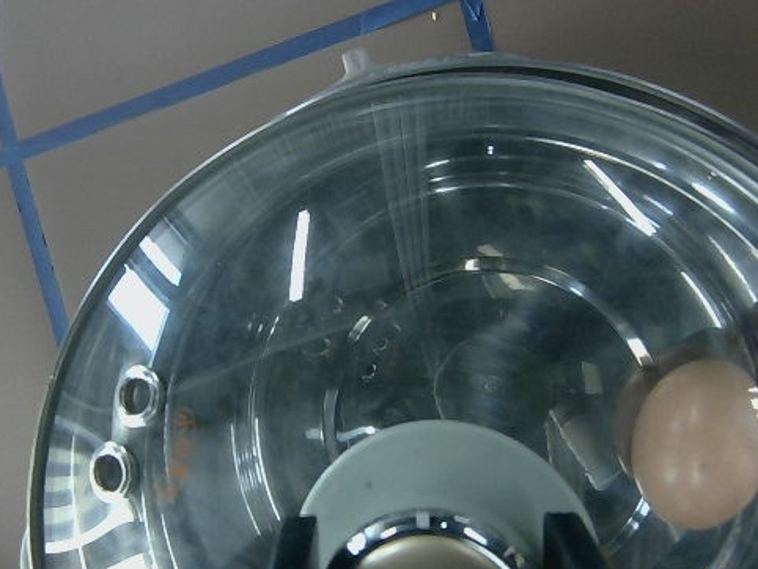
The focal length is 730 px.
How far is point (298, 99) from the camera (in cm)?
34.2
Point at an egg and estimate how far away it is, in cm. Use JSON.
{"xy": [697, 445], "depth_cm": 23.5}
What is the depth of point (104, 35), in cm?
36.1
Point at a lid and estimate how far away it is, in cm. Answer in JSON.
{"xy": [502, 267], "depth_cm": 27.4}
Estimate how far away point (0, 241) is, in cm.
37.8
